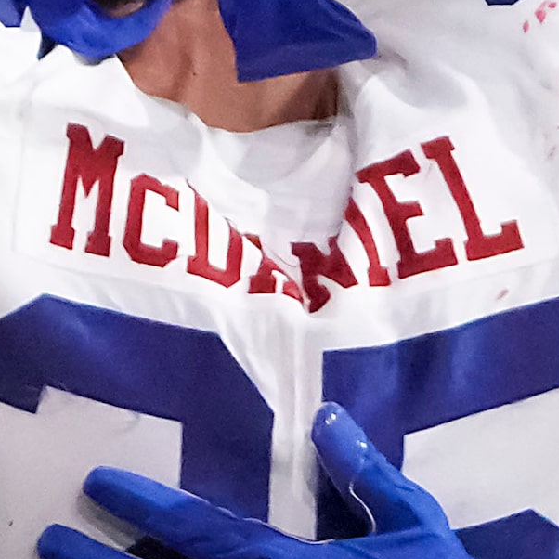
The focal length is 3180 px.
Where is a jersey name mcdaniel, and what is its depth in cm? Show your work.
Position in the image: (241, 254)
Opposite edges: (57, 213), (521, 237)
Size in the image = sqrt((521 - 57)^2 + (237 - 213)^2) = 465 px
Real size: about 17.4 cm
Distance from the camera = focal length * real size / size in the image = 3180 * 17.4 / 465 = 119.0 cm
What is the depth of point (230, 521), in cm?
116.7
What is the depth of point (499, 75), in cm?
121.8
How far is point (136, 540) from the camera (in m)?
1.186
